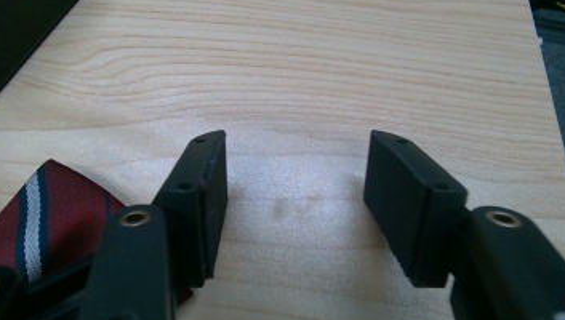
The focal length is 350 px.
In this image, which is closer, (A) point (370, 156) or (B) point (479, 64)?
(A) point (370, 156)

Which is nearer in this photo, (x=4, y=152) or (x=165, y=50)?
(x=4, y=152)

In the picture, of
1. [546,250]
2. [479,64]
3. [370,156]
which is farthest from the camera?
[479,64]

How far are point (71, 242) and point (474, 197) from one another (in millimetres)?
119

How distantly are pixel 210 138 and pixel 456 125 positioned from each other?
3.44 inches

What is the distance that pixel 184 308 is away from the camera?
96 mm

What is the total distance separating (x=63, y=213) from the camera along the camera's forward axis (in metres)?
0.091

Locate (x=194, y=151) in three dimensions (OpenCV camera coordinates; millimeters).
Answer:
(-22, -2, 85)

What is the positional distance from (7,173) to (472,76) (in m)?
0.172

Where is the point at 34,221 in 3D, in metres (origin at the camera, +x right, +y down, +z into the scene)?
(-0.065, 0.016, 0.089)

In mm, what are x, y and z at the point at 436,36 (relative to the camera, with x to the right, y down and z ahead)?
(64, -52, 145)

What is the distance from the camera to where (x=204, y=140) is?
9.2cm

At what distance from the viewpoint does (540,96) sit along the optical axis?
13.1cm

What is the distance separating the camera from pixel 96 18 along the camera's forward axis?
5.81 inches

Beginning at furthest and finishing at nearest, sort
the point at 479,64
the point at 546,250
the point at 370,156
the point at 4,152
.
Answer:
1. the point at 479,64
2. the point at 4,152
3. the point at 370,156
4. the point at 546,250

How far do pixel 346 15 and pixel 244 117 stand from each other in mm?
68

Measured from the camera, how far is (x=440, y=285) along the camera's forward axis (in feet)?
0.250

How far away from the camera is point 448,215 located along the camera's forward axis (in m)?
0.070

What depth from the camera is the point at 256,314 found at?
0.096 metres

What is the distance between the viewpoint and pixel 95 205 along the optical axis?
9.5cm

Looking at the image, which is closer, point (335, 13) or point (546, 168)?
point (546, 168)

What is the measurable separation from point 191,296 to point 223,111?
0.063m

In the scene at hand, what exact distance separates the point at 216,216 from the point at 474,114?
0.100m
